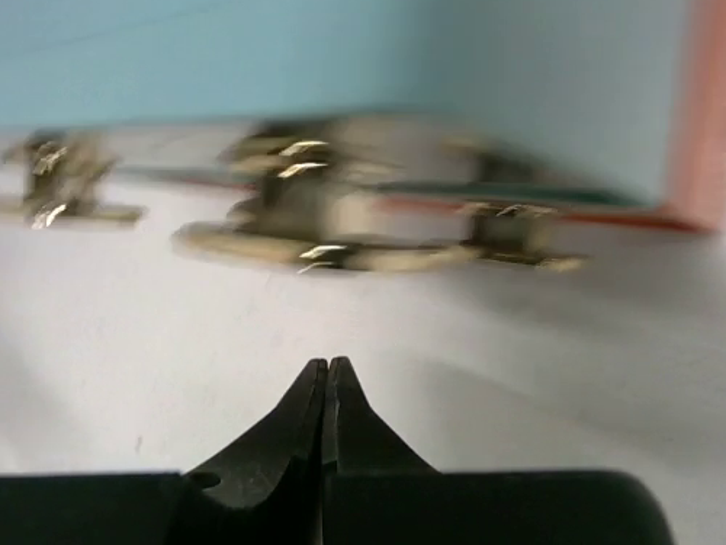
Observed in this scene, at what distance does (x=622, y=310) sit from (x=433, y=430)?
0.250 ft

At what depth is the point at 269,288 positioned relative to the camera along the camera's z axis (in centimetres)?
25.2

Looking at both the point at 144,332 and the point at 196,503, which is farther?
the point at 144,332

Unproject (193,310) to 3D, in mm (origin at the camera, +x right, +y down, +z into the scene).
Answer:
(-85, 19, 286)

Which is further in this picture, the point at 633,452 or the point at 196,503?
the point at 633,452

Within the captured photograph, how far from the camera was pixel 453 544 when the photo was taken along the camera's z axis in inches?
1.21

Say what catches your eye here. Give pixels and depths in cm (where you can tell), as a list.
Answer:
- teal box (320, 31)
- brass drawer handles (320, 241): 7.8 cm

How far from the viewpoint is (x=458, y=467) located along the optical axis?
195 millimetres

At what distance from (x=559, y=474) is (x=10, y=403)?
498mm

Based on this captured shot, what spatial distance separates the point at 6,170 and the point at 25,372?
0.155 metres

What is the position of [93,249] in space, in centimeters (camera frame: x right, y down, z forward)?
(-16.6, -1.4, 34.9)

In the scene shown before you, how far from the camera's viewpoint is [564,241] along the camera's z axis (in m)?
0.174

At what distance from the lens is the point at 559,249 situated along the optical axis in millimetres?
175

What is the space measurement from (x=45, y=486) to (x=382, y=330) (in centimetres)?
18.4

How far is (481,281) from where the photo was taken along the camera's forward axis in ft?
0.624

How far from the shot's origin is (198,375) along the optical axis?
0.284 m

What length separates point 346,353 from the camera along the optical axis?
226 mm

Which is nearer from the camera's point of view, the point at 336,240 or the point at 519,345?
the point at 336,240
